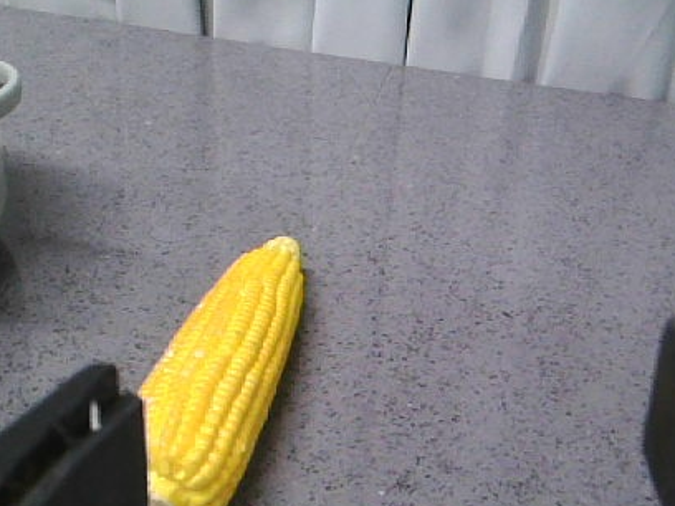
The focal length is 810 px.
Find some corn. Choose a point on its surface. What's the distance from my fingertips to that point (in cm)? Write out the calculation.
Where the fingertips would meet: at (396, 416), depth ≈ 11.7 cm
Corn: at (209, 389), depth ≈ 31.8 cm
Ahead = object depth - fingertip depth = 31.8 - 11.7 = 20.1 cm
Right of the fingertips ≈ -6.8 cm
Down from the fingertips ≈ 4.5 cm
Total distance = √(ahead² + right² + down²) = √(20.1² + (-6.8)² + 4.5²) = 21.7 cm
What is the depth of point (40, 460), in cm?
8.8
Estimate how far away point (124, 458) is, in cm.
10.9
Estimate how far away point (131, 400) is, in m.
0.11
